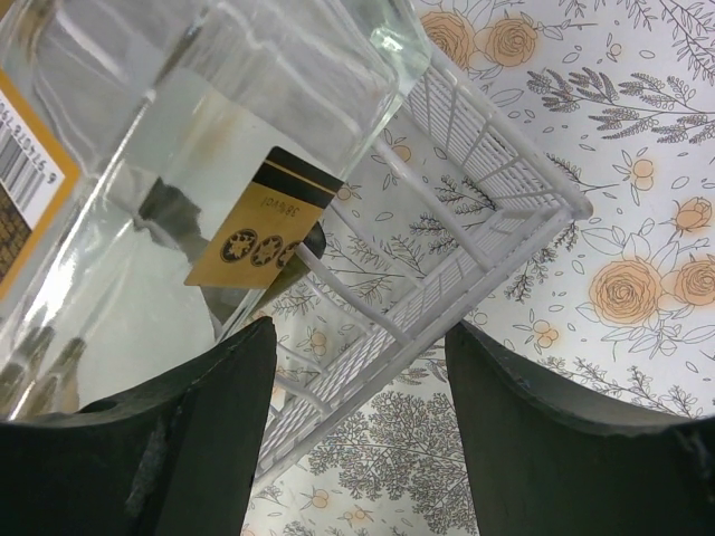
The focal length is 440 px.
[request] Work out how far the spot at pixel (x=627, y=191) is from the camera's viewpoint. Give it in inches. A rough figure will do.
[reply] approx. 10 inches
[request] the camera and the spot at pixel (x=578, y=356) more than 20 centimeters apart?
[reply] yes
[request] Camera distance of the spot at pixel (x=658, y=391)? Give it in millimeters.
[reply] approx. 263 millimeters
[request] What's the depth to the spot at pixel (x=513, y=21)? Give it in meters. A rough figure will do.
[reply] approx. 0.25 meters
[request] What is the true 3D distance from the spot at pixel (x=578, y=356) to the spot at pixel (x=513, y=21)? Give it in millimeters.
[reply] approx. 201 millimeters
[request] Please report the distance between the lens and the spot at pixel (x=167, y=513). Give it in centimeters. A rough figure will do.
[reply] approx. 7 centimeters
